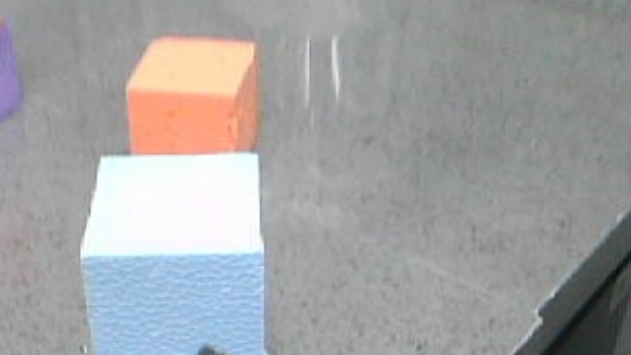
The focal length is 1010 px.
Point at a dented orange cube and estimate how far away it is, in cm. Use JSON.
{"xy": [192, 87], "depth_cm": 52.5}
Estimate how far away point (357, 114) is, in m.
0.618
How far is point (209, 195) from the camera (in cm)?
34.4
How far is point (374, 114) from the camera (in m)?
0.617
